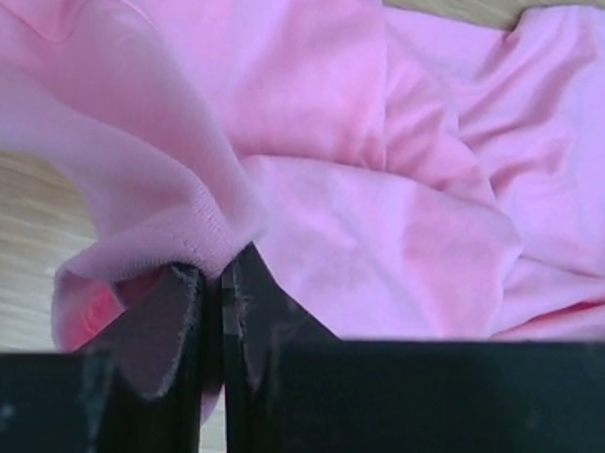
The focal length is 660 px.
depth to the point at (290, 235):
33.1cm.
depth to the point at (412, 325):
37.0cm.
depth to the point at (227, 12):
32.0cm.
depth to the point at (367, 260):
35.6cm.
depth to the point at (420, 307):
37.8cm.
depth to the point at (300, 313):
9.9cm.
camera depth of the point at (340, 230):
34.8cm.
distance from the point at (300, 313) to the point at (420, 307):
28.8cm.
